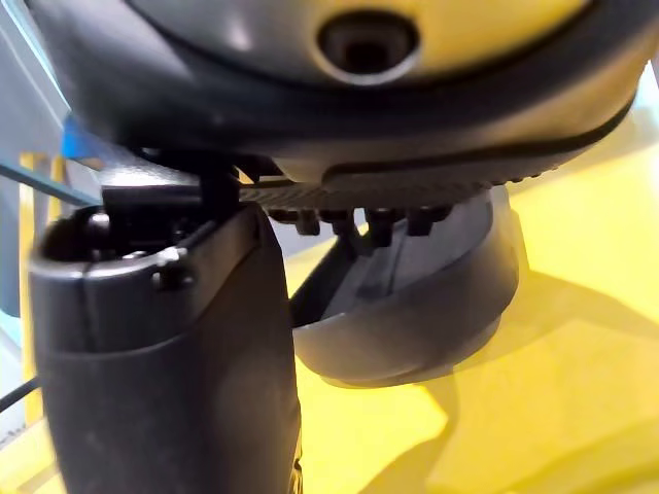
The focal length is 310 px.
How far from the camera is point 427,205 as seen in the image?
0.078 meters

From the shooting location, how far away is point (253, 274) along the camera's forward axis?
2.39 inches

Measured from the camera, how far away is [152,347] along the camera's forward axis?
4.2 centimetres

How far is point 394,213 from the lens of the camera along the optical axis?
12.0 centimetres

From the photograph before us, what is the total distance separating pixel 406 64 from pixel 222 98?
0.027m

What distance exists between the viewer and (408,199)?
0.074 metres

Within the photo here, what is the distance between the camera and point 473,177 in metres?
0.064

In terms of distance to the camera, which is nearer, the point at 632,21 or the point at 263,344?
the point at 632,21

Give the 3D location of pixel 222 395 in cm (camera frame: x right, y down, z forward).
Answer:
(-1.8, 2.3, 5.1)

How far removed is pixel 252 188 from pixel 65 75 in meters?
0.035

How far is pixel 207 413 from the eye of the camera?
0.048 metres

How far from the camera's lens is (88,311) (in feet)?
0.128

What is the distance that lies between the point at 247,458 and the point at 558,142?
0.269 ft

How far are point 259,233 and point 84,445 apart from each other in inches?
1.67

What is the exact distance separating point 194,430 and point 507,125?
0.225 feet

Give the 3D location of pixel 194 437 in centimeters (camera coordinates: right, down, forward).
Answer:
(-2.1, 2.8, 4.6)

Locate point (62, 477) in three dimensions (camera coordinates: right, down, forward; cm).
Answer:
(-4.2, 3.5, 4.7)

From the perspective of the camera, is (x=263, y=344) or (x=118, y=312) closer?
(x=118, y=312)

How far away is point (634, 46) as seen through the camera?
0.044 meters
